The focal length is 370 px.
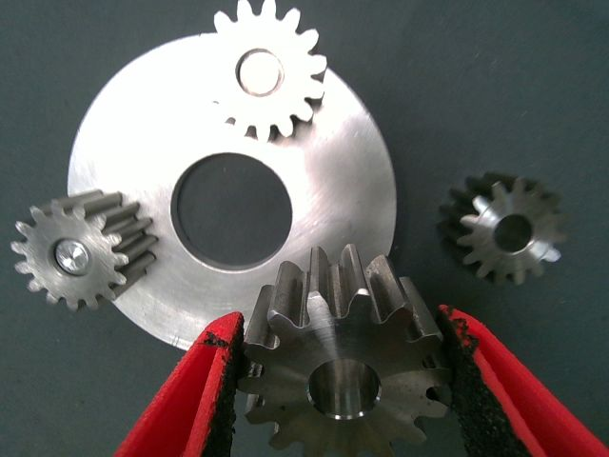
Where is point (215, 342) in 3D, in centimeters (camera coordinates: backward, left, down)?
(-7.7, 2.0, 2.5)

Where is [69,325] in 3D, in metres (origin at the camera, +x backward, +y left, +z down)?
(-0.168, 0.112, 0.047)

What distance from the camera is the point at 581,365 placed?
0.18 metres

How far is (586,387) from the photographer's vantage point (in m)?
0.18

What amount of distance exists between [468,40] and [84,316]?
20.5 cm

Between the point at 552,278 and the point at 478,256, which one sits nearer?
the point at 478,256

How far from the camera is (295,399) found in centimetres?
8.2

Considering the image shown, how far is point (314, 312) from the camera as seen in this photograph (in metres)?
0.08

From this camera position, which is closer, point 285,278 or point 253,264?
point 285,278

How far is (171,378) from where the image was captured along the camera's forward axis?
0.07 metres

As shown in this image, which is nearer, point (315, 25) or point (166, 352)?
point (315, 25)

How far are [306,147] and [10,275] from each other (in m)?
0.14

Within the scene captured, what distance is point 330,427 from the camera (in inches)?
3.28

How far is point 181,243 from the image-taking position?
0.15 m

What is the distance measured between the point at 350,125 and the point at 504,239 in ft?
0.25

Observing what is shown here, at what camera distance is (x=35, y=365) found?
172 mm

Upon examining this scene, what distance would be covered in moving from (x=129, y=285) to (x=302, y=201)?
72mm

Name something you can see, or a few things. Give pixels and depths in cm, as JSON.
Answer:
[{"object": "round steel plate", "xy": [352, 181], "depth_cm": 14.8}, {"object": "larger gear", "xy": [501, 228], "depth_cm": 14.1}, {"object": "smaller gear", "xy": [347, 376], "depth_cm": 8.6}]
